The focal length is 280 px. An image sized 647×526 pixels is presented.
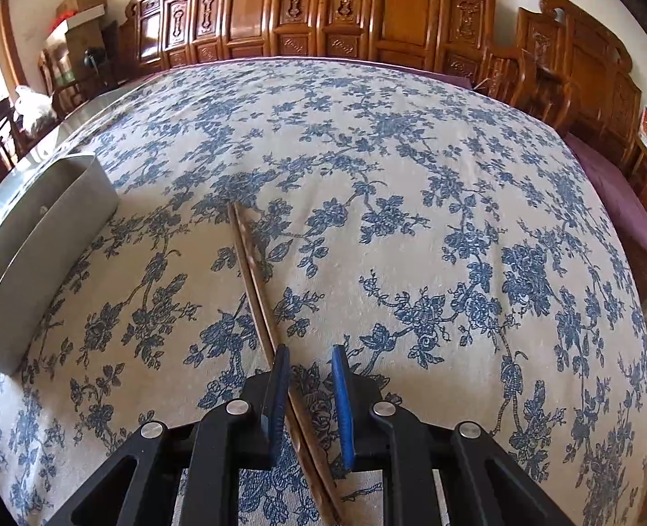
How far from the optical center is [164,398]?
11.6cm

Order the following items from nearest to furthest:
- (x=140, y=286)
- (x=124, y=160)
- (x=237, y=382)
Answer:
(x=237, y=382) → (x=140, y=286) → (x=124, y=160)

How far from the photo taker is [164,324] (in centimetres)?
14.2

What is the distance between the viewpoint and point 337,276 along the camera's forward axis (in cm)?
16.2

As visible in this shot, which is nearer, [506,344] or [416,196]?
[506,344]

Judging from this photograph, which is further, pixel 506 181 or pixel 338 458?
pixel 506 181

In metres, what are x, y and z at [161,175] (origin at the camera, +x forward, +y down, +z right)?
(0.232, -0.088, -0.155)

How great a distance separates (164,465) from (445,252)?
0.605ft

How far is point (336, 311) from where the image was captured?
0.15 metres

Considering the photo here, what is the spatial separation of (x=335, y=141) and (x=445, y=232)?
0.14 m

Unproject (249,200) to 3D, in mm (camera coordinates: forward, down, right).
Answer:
(202, -48, -55)

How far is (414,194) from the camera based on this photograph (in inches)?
8.21

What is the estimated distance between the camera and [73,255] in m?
0.17

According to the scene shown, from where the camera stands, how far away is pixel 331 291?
6.14 inches

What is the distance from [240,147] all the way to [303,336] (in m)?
0.20

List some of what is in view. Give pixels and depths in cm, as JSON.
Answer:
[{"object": "desk", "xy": [448, 206], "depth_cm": 20.3}]

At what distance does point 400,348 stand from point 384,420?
71mm

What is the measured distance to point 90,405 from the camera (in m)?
0.11
